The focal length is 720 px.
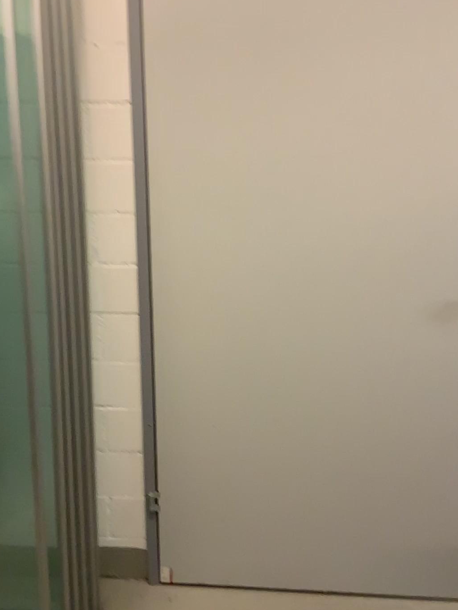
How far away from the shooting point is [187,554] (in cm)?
228

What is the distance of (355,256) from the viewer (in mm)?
1956

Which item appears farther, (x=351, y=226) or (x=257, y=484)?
(x=257, y=484)

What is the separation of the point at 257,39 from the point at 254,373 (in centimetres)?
92

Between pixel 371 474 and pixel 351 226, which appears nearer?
pixel 351 226

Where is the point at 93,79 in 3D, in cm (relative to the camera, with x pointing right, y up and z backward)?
(-36, 60, -187)

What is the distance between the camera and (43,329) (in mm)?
1712

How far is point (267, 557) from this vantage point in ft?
7.40

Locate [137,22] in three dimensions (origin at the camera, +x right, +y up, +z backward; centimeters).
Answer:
(-24, 73, -182)

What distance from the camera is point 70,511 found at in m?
1.90

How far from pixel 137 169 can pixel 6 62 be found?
43cm

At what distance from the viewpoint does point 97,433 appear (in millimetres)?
2188

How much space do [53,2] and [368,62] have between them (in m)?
0.79

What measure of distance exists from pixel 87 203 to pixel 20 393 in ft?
2.12

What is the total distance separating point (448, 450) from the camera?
210 cm

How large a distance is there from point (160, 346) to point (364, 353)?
583 mm

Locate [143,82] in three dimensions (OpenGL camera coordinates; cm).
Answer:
(-22, 58, -186)

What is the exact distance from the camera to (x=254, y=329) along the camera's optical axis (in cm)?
204

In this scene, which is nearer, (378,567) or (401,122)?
(401,122)

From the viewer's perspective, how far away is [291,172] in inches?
74.8

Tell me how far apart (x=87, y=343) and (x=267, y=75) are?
867 millimetres
